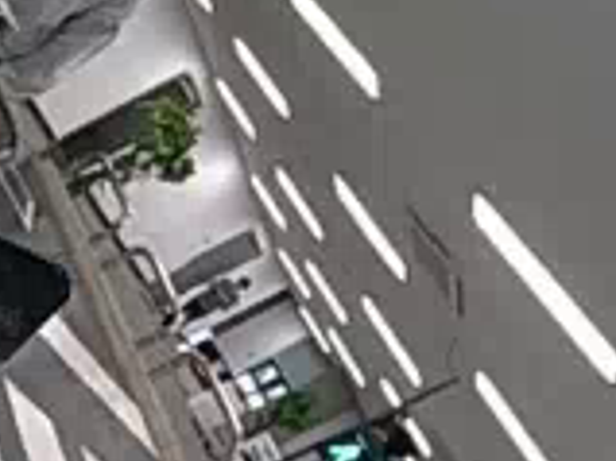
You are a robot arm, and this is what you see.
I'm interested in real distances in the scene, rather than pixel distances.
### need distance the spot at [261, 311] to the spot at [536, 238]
approximately 3.76 m

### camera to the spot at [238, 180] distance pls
approximately 8.10 m

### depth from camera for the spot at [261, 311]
approximately 7.98 m

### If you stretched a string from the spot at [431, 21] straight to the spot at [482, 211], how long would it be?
approximately 1.11 m

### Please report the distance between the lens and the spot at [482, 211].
approximately 4.97 m

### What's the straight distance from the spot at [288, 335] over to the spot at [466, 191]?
approximately 3.28 m

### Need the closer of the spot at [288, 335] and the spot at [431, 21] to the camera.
the spot at [431, 21]

